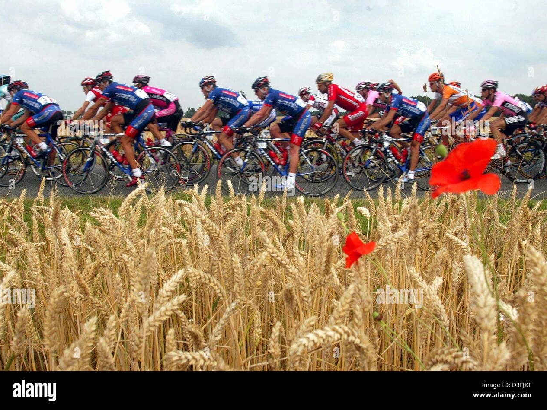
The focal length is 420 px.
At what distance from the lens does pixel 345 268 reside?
5.42 feet

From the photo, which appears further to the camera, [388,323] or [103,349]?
[388,323]

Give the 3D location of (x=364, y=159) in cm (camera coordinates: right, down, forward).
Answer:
(188, -93, 867)

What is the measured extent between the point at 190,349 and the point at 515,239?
1483 millimetres

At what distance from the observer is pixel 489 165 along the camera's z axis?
672 centimetres

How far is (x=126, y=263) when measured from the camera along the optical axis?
4.79 feet

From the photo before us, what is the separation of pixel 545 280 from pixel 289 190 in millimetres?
7182

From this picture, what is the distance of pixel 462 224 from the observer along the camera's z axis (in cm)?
188

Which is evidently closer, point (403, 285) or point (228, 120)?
point (403, 285)

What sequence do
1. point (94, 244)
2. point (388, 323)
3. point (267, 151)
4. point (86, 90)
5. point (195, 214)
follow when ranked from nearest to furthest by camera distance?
point (195, 214) → point (388, 323) → point (94, 244) → point (267, 151) → point (86, 90)

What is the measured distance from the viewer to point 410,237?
56.1 inches

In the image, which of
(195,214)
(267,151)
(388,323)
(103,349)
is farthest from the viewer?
(267,151)

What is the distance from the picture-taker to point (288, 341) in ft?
4.45

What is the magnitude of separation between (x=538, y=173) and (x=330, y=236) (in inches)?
379

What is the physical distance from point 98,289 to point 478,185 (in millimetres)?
1755

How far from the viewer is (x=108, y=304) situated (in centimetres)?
177

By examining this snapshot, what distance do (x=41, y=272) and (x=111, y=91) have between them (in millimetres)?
6871

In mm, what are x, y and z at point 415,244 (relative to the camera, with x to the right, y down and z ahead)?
(482, 135, 1427)

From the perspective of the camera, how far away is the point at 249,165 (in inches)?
321

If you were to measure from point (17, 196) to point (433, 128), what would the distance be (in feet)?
28.4

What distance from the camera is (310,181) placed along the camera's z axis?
8.47 metres

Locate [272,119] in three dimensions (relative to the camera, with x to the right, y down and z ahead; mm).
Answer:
(-25, -1715, 8430)
